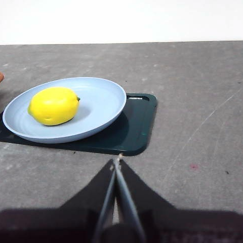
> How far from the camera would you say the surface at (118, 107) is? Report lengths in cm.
Approximately 36.7 cm.
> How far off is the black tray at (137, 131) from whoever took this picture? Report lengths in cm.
Approximately 34.3 cm.
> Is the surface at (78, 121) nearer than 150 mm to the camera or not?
No.
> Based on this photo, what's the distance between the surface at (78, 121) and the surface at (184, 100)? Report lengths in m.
Approximately 0.195 m.
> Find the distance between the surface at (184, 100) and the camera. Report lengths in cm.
Approximately 41.9 cm.
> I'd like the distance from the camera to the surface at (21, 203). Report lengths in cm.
Approximately 25.7 cm.
